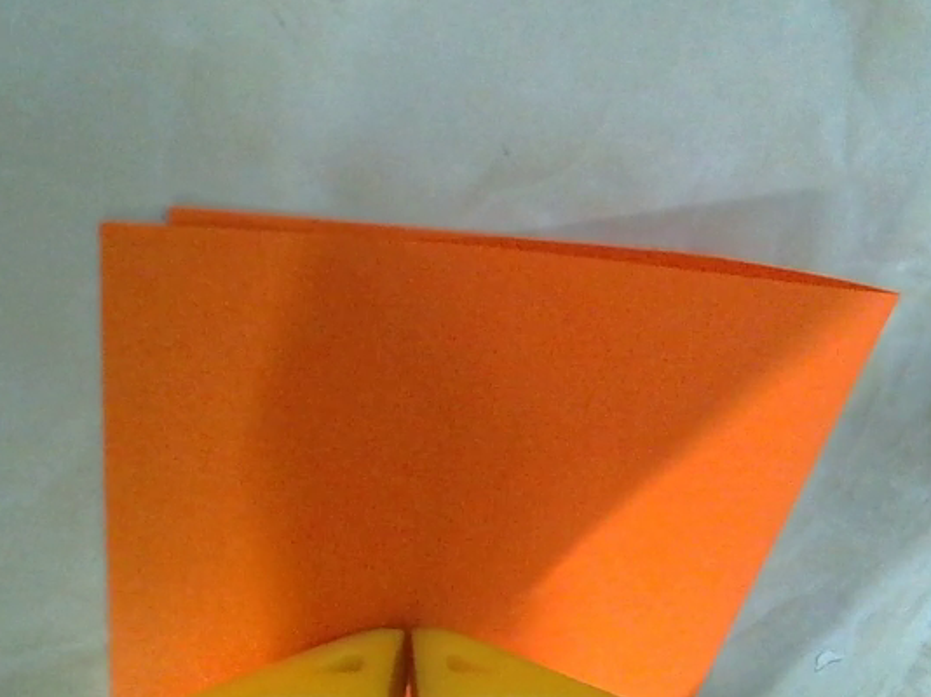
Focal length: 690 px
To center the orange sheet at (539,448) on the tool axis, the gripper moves 17 mm right and 28 mm up.
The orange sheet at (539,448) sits 34 mm from the gripper's fingertips.
